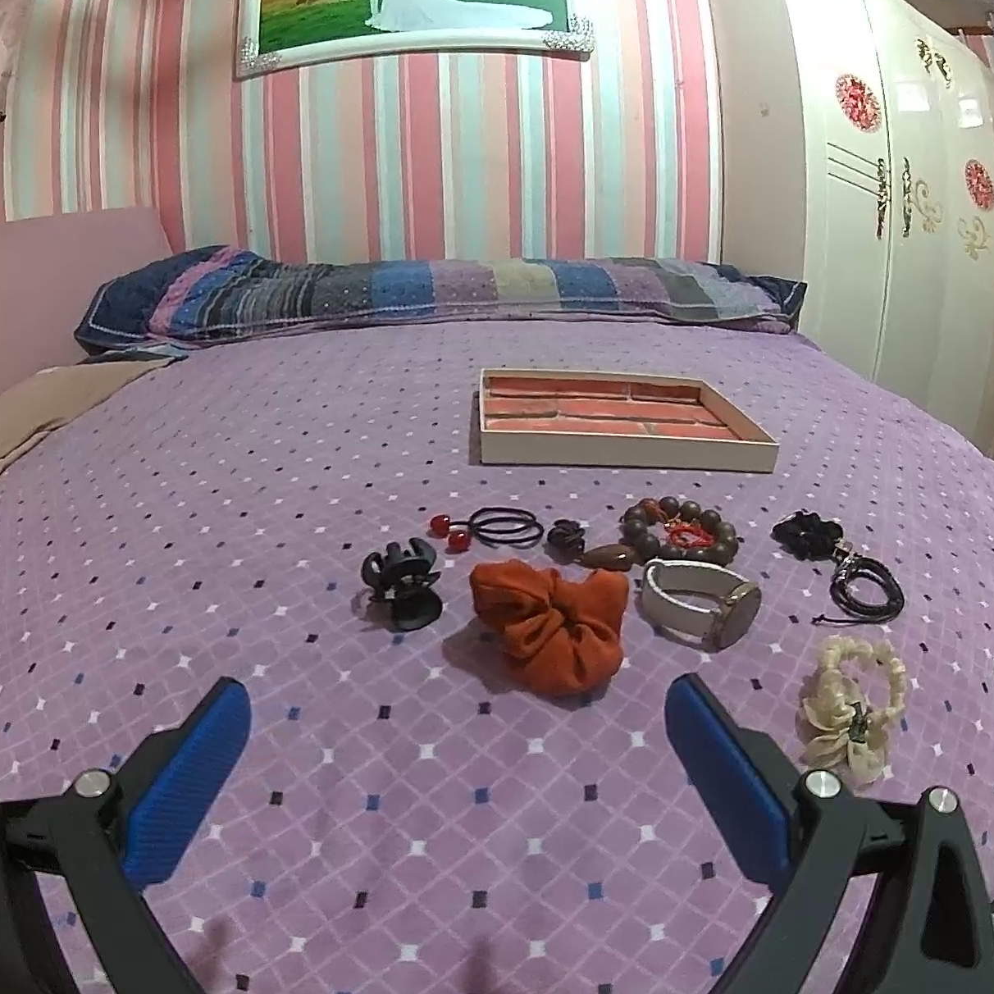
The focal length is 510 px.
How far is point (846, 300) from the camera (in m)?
1.156
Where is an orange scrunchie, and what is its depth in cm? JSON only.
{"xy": [549, 622], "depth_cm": 25.7}
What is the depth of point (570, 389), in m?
0.688
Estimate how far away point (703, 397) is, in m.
0.665
